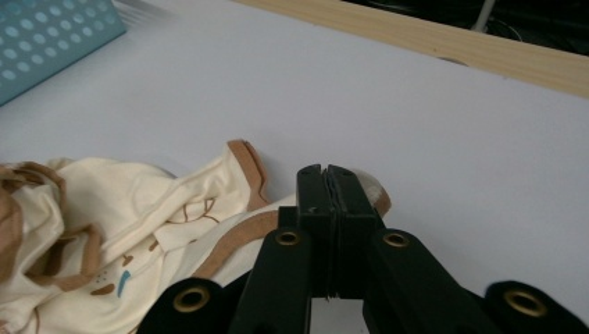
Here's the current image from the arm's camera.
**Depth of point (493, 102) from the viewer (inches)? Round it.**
9 inches.

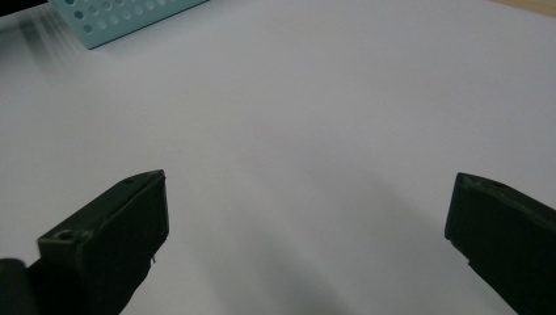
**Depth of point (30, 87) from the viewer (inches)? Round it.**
12 inches.

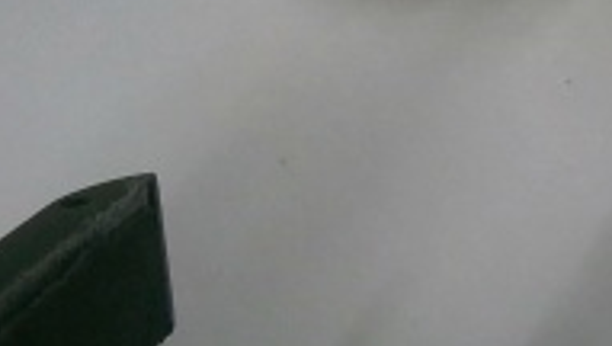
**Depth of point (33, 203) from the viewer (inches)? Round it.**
6 inches.

